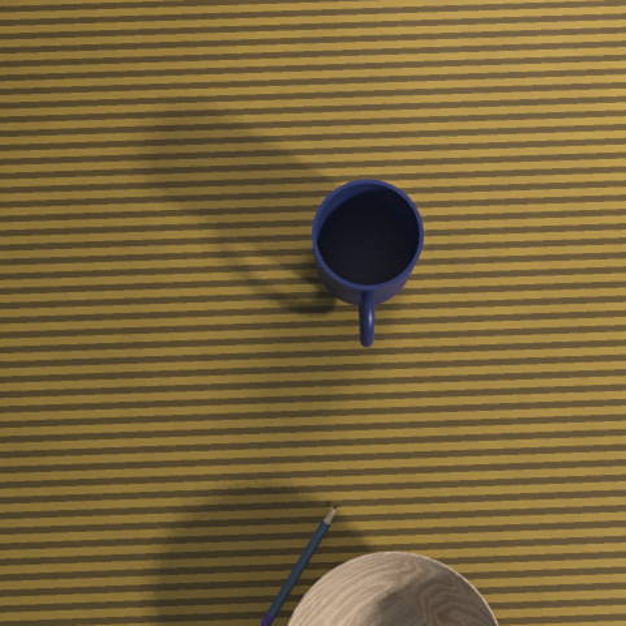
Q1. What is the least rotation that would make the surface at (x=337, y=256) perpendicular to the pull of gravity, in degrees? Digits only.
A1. 0

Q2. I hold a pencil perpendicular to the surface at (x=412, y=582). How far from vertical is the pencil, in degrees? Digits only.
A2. 54

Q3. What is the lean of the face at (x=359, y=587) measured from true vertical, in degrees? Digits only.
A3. 37

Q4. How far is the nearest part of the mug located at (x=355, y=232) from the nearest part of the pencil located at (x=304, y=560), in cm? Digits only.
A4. 12.6

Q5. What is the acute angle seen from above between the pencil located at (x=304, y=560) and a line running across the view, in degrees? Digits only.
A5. 58

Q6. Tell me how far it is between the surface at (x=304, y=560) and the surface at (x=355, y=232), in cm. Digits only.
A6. 25.7

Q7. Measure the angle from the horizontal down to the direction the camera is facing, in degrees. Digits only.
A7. 83

